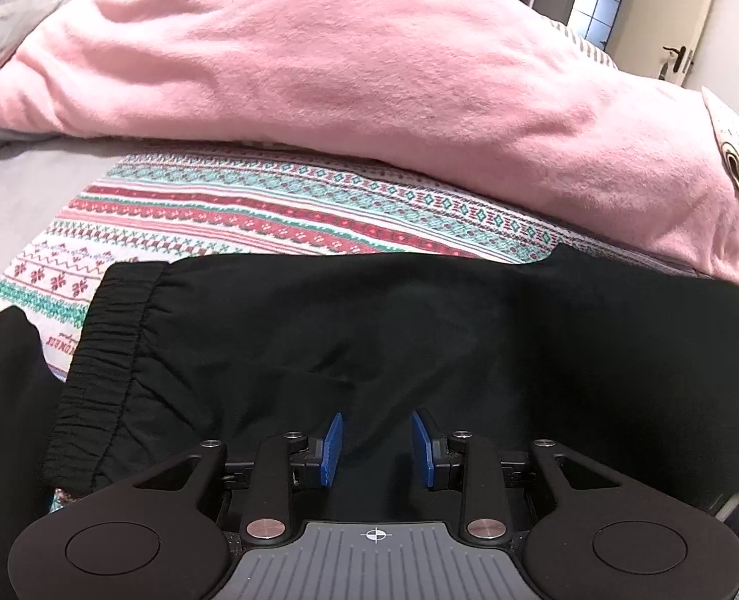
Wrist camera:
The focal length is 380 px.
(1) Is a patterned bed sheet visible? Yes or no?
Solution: yes
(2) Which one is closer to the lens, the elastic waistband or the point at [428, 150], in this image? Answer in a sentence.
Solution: Measured from the camera, the closer of the elastic waistband and the point at [428, 150] is the elastic waistband.
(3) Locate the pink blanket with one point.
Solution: [377, 90]
